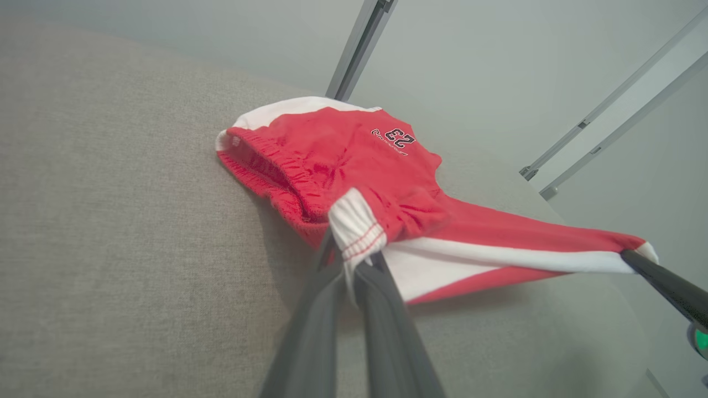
| point (314, 30) depth estimate (metres) | 0.584 |
| est. distance point (63, 324) to point (482, 322) (metres) | 0.281 |
| point (291, 214) depth value (metres) | 0.175 |
